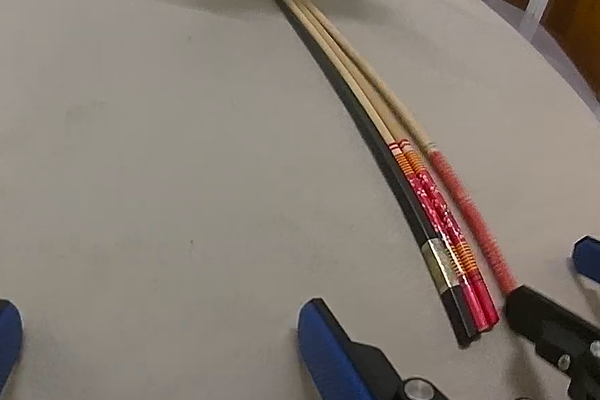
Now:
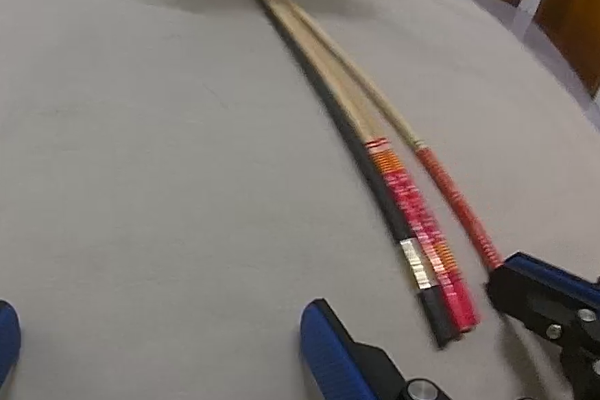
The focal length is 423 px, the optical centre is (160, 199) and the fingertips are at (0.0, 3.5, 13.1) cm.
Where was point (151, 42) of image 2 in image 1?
[174, 42]
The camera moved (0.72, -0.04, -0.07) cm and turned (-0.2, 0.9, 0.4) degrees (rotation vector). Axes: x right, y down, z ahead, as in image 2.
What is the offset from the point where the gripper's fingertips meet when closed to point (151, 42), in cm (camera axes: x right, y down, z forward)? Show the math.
In image 1: (174, 42)
Lens distortion: too large to triangulate
Estimated depth ~ 21.3 cm
Right of the camera ~ -0.5 cm
Down from the camera ~ -8.3 cm
From the fingertips = (right, down, depth) - fingertips = (-0.5, -8.3, 21.3) - (0.0, 3.5, 13.1) = (-0.5, -11.8, 8.2) cm
Between the fingers? no
